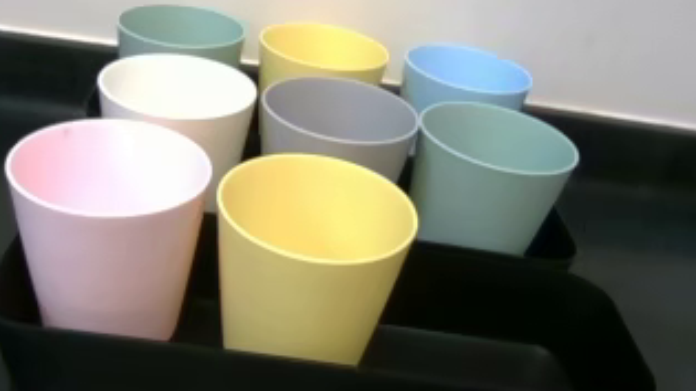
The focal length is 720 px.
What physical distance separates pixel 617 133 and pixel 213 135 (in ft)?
1.053

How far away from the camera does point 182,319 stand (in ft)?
1.088

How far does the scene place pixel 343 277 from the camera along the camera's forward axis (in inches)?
10.17

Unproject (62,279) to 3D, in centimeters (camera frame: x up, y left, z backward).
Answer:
(-3.2, 11.0, -26.5)

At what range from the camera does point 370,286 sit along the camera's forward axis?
10.54 inches

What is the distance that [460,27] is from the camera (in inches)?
20.21

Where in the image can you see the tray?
(462,367)

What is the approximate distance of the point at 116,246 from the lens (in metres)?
0.256

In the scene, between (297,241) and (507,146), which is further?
(507,146)

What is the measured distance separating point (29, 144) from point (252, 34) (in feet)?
0.852

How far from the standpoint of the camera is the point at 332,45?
0.480m

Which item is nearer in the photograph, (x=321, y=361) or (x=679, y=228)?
(x=321, y=361)

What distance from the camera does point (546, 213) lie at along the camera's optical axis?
14.92 inches

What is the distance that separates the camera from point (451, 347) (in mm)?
356

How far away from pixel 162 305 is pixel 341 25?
0.282m

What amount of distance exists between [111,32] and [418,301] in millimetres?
307

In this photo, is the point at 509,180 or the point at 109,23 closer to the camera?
the point at 509,180

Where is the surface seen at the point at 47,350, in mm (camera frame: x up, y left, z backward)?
(-59, 114, -258)
